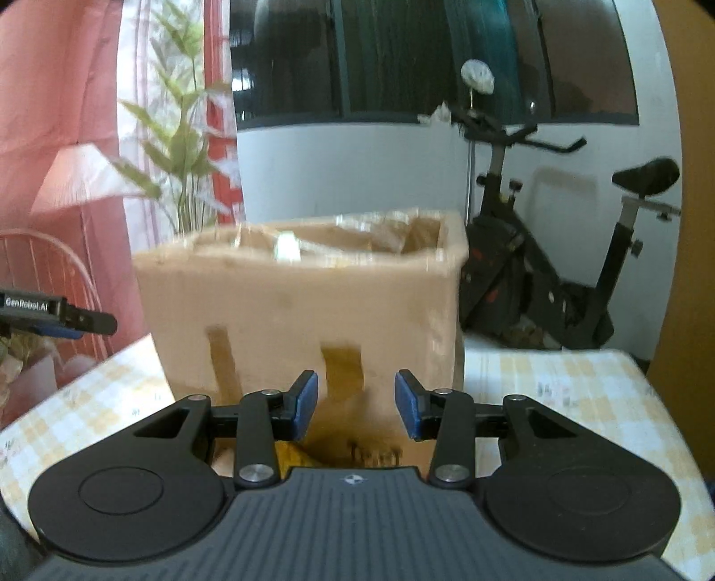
> How much greater is the camera distance to the point at column 204, row 337 than to the point at column 338, row 291? Tell me briefly.
Just about 6.1 cm.
> Find out if the point at column 593, row 168 is farther than 200 cm from the camera
Write 1 for yes and 0 for no.
0
> Please tell me the depth of the point at column 165, row 528 as seen from the camera. Answer in a sentence.
I'd estimate 3.7 cm.
> depth of the point at column 508, row 236
Tell me briefly.
Looks like 117.6 cm.
> distance camera the point at column 626, row 212
Answer in a sentence.
The depth is 72.3 cm.
